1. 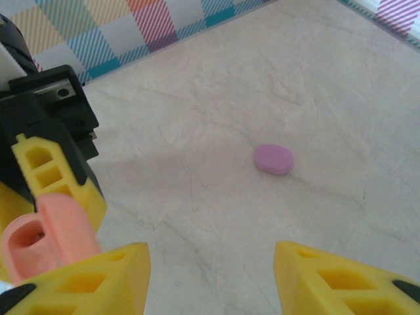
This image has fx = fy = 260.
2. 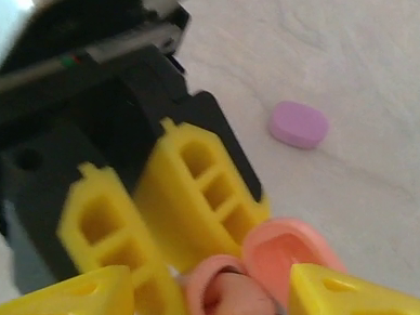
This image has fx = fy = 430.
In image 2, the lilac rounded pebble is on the right.
